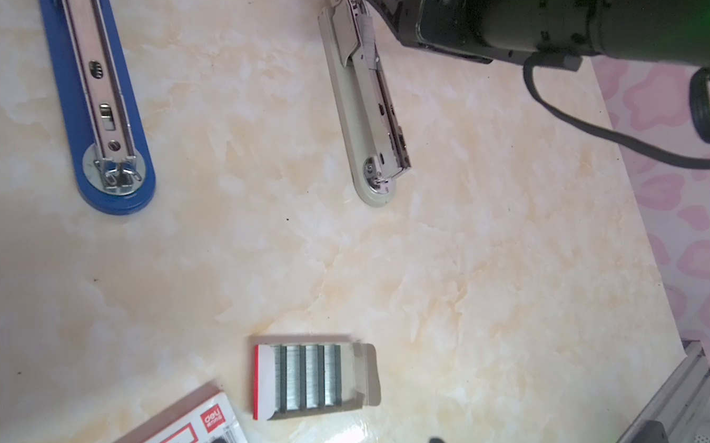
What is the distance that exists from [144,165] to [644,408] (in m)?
0.587

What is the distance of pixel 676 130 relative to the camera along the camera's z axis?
0.579 metres

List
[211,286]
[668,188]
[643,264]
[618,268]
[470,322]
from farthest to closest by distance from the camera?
1. [668,188]
2. [643,264]
3. [618,268]
4. [470,322]
5. [211,286]

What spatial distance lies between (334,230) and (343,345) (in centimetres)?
7.5

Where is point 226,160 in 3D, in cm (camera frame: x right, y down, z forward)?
(-8.2, -3.5, 22.1)

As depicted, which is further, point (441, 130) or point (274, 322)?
point (441, 130)

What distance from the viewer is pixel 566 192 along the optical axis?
457 mm

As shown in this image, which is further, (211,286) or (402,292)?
(402,292)

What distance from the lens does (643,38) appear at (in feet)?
0.445

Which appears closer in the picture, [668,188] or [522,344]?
[522,344]

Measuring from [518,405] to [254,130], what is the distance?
0.309m

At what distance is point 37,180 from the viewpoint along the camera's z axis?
0.163 m

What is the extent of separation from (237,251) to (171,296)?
0.146 ft

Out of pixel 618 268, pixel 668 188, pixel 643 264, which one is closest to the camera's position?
pixel 618 268

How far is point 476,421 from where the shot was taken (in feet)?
0.933

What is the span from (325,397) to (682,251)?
64.3 cm

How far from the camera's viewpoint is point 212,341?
18.9cm

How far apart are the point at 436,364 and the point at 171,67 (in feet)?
0.883

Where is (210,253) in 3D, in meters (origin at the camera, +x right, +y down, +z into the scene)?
(-0.086, 0.018, 0.201)

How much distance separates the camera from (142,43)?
0.692ft

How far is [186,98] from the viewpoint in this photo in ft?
0.713

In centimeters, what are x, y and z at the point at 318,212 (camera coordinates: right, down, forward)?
(-2.7, -0.5, 25.0)

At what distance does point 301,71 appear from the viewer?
274 millimetres
